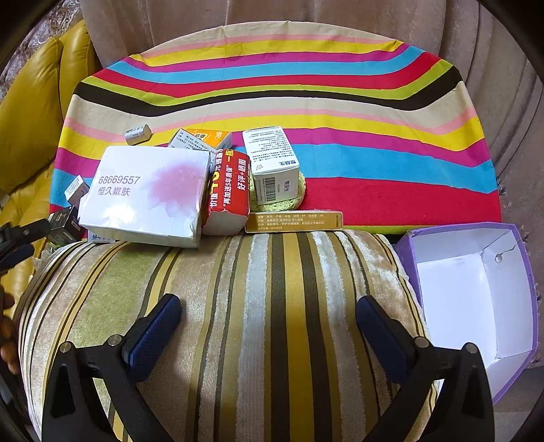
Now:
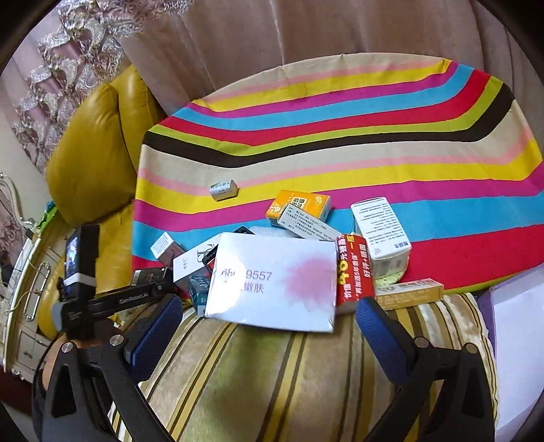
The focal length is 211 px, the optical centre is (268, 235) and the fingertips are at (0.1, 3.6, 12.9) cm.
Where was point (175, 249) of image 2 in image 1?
[84, 190]
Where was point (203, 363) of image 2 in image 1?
[83, 286]
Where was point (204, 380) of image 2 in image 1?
[82, 301]
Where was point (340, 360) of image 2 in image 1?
[207, 279]
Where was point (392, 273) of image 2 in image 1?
[284, 199]
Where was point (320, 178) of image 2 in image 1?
[230, 121]
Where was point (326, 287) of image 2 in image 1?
[191, 193]
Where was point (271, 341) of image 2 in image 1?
[144, 261]
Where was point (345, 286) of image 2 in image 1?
[212, 195]
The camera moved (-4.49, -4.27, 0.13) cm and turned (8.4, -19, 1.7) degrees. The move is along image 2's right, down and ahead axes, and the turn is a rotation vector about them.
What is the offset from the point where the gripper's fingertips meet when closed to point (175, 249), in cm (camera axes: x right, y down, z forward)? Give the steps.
Match in image 1: (84, 190)
Lens distortion: too large to triangulate
Depth ≈ 30.4 cm
Right of the camera ≈ -14.3 cm
Down from the camera ≈ 2.2 cm
From the fingertips = (right, down, depth) - fingertips = (-14.3, 2.2, 30.4) - (0.1, 3.6, 12.9) = (-14.4, -1.4, 17.5) cm
If I closed now, would that point be between the fingertips? no
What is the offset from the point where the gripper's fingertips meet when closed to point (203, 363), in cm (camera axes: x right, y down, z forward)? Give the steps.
Match in image 1: (83, 286)
Lens distortion: too large to triangulate
Depth ≈ 14.1 cm
Right of the camera ≈ -5.2 cm
Down from the camera ≈ 10.4 cm
From the fingertips = (right, down, depth) - fingertips = (-5.2, 10.4, 14.1) - (0.1, 3.6, 12.9) = (-5.3, 6.8, 1.2) cm
If I closed now, would that point be between the fingertips? no
